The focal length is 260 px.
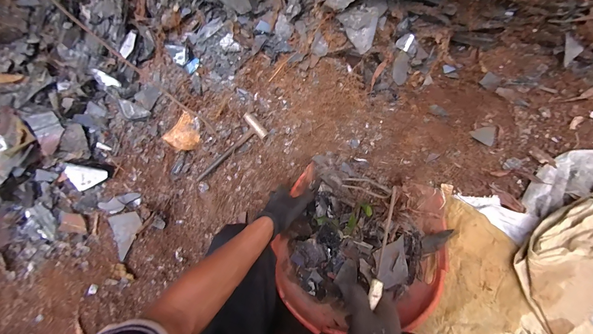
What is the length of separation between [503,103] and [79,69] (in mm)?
1125

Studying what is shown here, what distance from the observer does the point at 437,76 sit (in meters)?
0.794

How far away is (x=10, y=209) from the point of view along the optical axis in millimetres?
704

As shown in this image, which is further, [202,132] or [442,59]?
[442,59]

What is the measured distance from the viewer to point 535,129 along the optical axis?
64.1cm

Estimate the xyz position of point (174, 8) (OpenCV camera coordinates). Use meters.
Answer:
(-0.329, -0.427, 0.702)

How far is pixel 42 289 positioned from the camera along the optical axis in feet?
2.235

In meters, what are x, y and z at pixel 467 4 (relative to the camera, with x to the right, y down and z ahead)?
(0.430, -0.408, 0.655)

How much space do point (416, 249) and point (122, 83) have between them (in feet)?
2.963

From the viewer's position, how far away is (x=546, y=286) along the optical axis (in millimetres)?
562

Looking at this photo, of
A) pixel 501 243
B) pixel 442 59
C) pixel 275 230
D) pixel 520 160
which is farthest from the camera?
pixel 442 59

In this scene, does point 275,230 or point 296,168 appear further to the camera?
point 296,168

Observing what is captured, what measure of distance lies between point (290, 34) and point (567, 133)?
73.0 cm

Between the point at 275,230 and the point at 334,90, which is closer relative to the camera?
the point at 275,230

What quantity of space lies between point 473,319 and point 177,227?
0.784m

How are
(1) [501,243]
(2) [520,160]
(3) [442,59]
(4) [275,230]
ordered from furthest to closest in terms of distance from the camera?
1. (3) [442,59]
2. (2) [520,160]
3. (1) [501,243]
4. (4) [275,230]

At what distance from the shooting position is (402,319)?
0.556m

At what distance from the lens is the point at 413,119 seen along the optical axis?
75.4 cm

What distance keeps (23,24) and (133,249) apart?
2.246 ft

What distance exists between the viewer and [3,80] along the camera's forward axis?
662mm

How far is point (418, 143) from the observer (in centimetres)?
73.3

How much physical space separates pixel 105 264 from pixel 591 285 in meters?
1.166

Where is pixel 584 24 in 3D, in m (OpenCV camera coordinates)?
(0.644, -0.317, 0.582)
